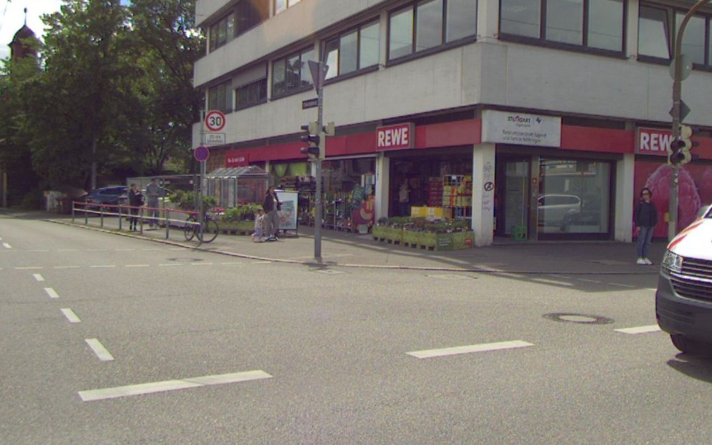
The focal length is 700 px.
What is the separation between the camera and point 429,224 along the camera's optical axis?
1859 cm

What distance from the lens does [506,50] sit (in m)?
18.2

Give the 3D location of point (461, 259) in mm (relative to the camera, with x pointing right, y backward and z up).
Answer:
(2216, -14992, -753)

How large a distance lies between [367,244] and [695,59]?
41.7 ft

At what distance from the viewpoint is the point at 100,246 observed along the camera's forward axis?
1666 centimetres

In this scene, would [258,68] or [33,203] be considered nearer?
[258,68]

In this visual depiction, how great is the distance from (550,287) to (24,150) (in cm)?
5124

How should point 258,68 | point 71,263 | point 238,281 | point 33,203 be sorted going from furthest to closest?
1. point 33,203
2. point 258,68
3. point 71,263
4. point 238,281

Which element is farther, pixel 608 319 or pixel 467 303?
pixel 467 303

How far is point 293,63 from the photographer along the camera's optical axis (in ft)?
108

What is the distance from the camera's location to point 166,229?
74.7ft

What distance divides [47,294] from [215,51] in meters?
30.2

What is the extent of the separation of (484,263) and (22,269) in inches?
350

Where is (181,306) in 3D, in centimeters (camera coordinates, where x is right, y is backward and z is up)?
(-217, -857, -99)

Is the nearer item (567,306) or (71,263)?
(567,306)

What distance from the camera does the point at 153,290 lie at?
983 centimetres

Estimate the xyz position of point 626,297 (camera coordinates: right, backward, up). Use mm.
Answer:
(3915, -10418, -1031)

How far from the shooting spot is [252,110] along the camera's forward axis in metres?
32.2

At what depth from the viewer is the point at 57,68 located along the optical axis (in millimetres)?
42166

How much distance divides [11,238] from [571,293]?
14.4 metres

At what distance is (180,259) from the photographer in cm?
1431

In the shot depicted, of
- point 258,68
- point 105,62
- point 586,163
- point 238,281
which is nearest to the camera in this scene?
point 238,281

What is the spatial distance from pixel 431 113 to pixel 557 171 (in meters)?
5.25
